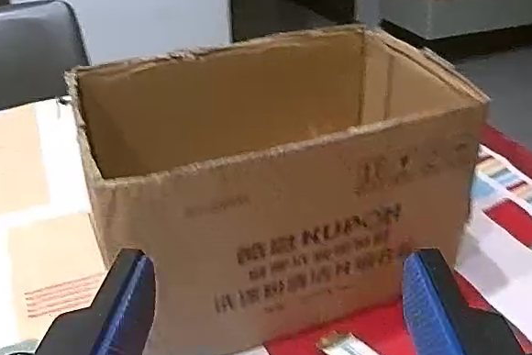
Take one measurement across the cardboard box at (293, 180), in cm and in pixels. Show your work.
True size ≈ 20.4 cm
Edge pixels: (268, 37), (318, 324)
Apparent size = √((318 − 268)² + (324 − 37)²) = 291 px
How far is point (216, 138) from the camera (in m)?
0.427
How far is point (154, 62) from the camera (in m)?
0.382
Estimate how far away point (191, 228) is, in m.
0.274
